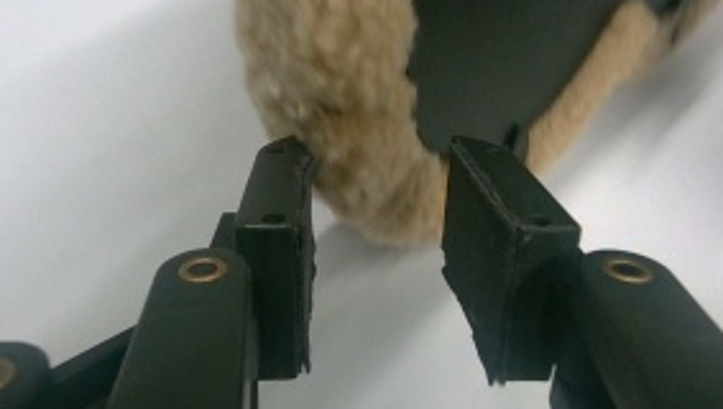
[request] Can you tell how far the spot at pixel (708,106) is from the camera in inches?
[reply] 8 inches
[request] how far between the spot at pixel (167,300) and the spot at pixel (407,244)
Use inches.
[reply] 3 inches
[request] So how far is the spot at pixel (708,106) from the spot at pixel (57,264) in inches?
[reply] 9 inches
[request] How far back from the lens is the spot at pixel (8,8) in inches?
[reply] 6 inches
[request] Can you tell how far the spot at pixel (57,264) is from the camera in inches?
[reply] 5 inches
